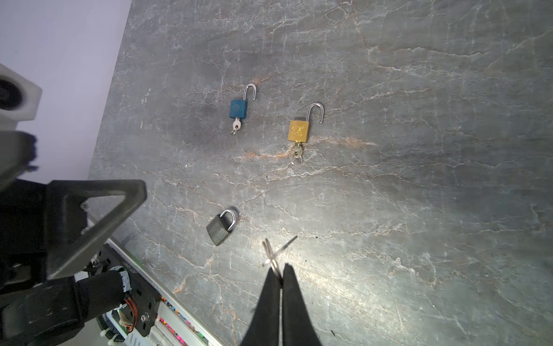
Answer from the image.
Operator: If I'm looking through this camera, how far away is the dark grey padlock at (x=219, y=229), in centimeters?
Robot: 27.6 centimeters
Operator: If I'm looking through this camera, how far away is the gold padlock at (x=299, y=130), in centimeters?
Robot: 24.0 centimeters
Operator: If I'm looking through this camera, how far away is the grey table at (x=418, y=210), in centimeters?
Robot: 19.1 centimeters
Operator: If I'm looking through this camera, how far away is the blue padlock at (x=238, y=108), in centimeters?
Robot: 28.4 centimeters
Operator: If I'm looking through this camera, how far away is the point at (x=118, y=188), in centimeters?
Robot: 14.6 centimeters
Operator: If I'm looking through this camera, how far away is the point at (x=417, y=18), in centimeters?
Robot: 20.6 centimeters
